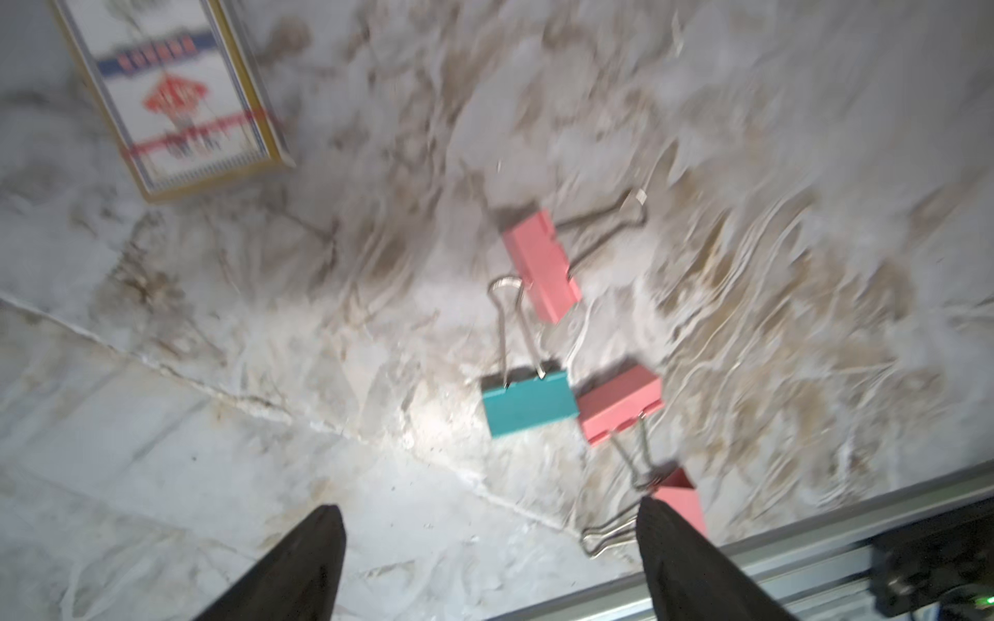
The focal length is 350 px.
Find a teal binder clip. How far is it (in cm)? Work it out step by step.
Position in the image: (526, 404)
Opposite edges: (498, 278), (535, 426)
Apparent span = sqrt((535 - 498)^2 + (426 - 278)^2) = 153 px
Physical span ≈ 7.9 cm
Distance = focal length * physical span / apparent span = 350 * 7.9 / 153 = 18.1 cm
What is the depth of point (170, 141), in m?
0.14
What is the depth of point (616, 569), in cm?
24.3
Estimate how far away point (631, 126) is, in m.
0.18
